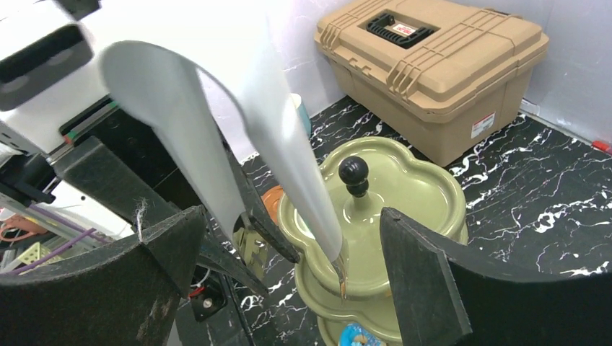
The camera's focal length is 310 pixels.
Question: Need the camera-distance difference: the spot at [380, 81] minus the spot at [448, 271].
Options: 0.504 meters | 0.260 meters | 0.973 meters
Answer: 0.504 meters

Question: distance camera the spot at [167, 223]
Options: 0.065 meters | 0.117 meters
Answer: 0.117 meters

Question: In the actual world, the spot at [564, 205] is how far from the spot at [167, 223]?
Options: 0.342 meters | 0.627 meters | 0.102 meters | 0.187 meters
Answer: 0.627 meters

